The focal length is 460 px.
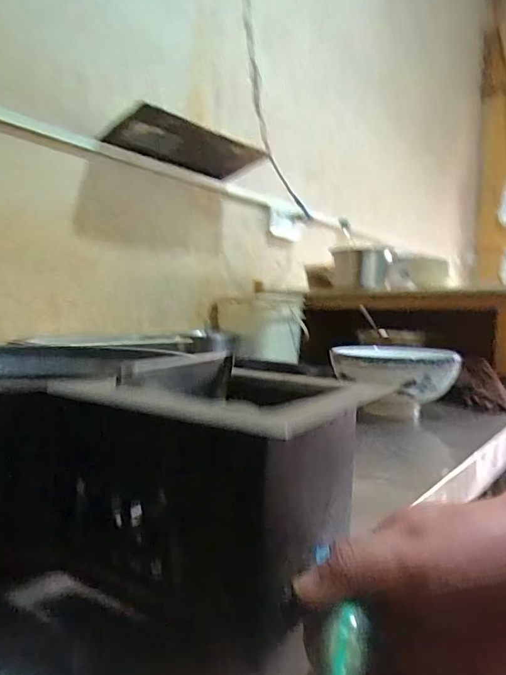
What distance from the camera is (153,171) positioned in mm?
1120

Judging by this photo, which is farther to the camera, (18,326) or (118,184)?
(118,184)

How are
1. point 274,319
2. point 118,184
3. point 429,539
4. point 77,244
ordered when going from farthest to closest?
1. point 274,319
2. point 118,184
3. point 77,244
4. point 429,539

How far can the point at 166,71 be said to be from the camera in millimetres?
1197

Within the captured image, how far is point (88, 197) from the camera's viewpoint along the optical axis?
1043 millimetres

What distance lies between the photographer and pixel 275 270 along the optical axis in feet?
5.06

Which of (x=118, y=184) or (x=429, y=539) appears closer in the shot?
(x=429, y=539)

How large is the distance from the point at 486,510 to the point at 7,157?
0.98 metres

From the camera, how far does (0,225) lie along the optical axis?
34.95 inches

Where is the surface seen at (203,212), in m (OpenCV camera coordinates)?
(-0.134, -0.341, 1.283)

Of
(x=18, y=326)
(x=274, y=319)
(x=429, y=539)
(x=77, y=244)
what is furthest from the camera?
(x=274, y=319)

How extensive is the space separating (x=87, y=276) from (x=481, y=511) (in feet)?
3.01

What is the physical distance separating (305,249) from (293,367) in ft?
2.42

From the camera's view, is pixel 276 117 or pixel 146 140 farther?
pixel 276 117

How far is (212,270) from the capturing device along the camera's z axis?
3.885ft

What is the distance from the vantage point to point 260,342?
3.924ft

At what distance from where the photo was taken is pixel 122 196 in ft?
3.60

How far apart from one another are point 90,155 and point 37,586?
931mm

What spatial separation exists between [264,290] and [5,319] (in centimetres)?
58.9

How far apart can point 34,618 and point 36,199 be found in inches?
34.77

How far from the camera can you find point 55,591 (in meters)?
0.26

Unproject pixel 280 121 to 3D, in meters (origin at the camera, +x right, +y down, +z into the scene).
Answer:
(0.087, -0.688, 1.500)

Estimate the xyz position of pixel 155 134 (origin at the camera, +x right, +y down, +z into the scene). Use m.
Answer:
(-0.210, -0.438, 1.017)
